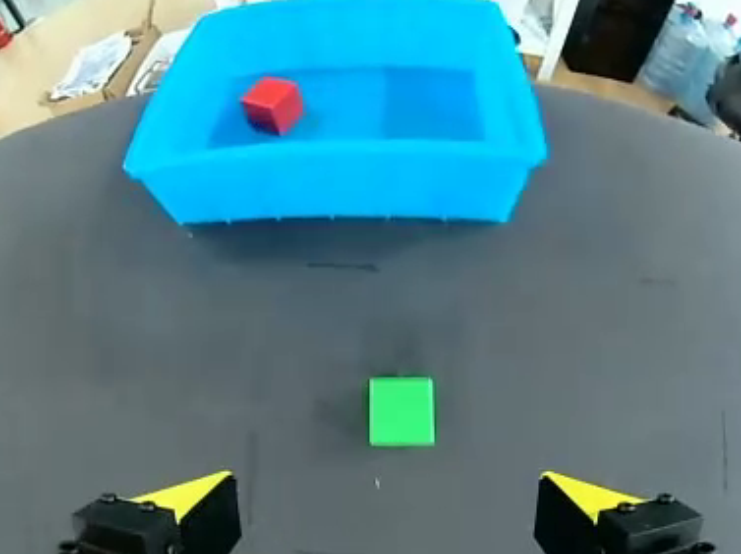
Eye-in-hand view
Is the green cube located at (403, 413) small enough across to fit a 6cm opening? True or false?
True.

Compare the red cube located at (268, 101) with the green cube located at (403, 413): which one is closer to the camera?
The green cube.

how far the red cube located at (268, 101) from the blue plastic box located at (335, 175)
9.7cm.

From the camera, how far is the blue plastic box?
20.2cm.

